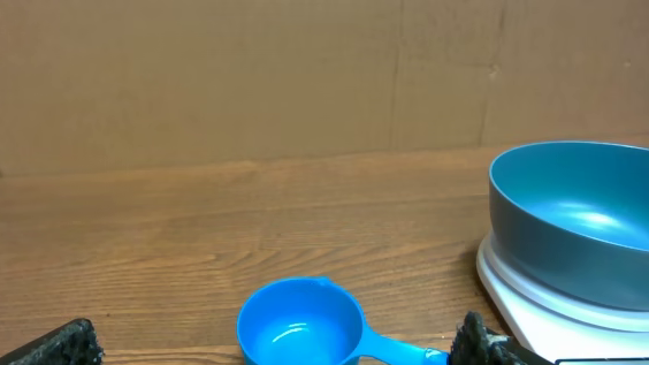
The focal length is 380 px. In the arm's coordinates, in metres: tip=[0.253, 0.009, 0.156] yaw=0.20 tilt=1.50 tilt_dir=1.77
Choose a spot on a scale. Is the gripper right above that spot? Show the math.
Scale: at (586, 335)
Going straight down, the gripper lands: below the picture
Offset right in the picture ≈ 0.206 m
Offset up in the picture ≈ 0.113 m
Picture right, in the arm's axes = (cos(yaw), sin(yaw)) = (cos(0.20), sin(0.20)) = (0.980, 0.199)
Picture up, in the arm's axes = (-sin(yaw), cos(yaw)) = (-0.199, 0.980)
Move = offset right × picture right + offset up × picture up = 0.206 × (0.980, 0.199) + 0.113 × (-0.199, 0.980) = (0.179, 0.152) m
New position = tip + move = (0.253, 0.009) + (0.179, 0.152) = (0.432, 0.161) m
Length of the move = √(0.179² + 0.152²) = 0.235 m
Lined up (within 0.02 m)? 0.235 ≥ 0.02, so no
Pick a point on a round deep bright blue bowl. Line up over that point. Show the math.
Round deep bright blue bowl: at (569, 184)
Going straight down, the gripper lands: below the picture
Offset right in the picture ≈ 0.263 m
Offset up in the picture ≈ 0.244 m
Picture right, in the arm's axes = (cos(yaw), sin(yaw)) = (cos(0.20), sin(0.20)) = (0.980, 0.199)
Picture up, in the arm's axes = (-sin(yaw), cos(yaw)) = (-0.199, 0.980)
Move = offset right × picture right + offset up × picture up = 0.263 × (0.980, 0.199) + 0.244 × (-0.199, 0.980) = (0.209, 0.291) m
New position = tip + move = (0.253, 0.009) + (0.209, 0.291) = (0.462, 0.300) m
Length of the move = √(0.209² + 0.291²) = 0.358 m
Lined up to begin with (within 0.02 m)? 0.358 ≥ 0.02, so no
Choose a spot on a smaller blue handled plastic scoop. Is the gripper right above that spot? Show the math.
Smaller blue handled plastic scoop: at (305, 333)
Going straight down, the gripper lands: below the picture
Offset right in the picture ≈ 0.010 m
Offset up in the picture ≈ 0.141 m
Picture right, in the arm's axes = (cos(yaw), sin(yaw)) = (cos(0.20), sin(0.20)) = (0.980, 0.199)
Picture up, in the arm's axes = (-sin(yaw), cos(yaw)) = (-0.199, 0.980)
Move = offset right × picture right + offset up × picture up = 0.010 × (0.980, 0.199) + 0.141 × (-0.199, 0.980) = (-0.018, 0.140) m
New position = tip + move = (0.253, 0.009) + (-0.018, 0.140) = (0.235, 0.149) m
Length of the move = √((-0.018)² + 0.140²) = 0.141 m
Lined up (within 0.02 m)? 0.141 ≥ 0.02, so no
